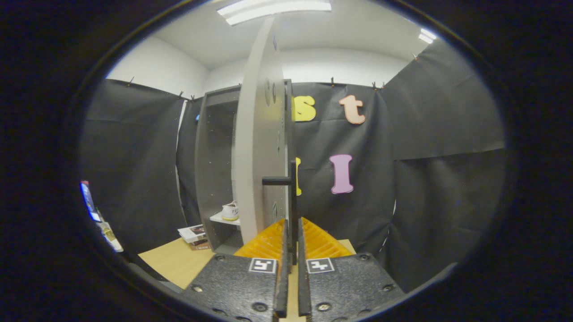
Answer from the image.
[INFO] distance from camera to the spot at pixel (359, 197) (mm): 993
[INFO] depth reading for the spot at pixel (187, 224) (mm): 1003
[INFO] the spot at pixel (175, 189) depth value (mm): 962
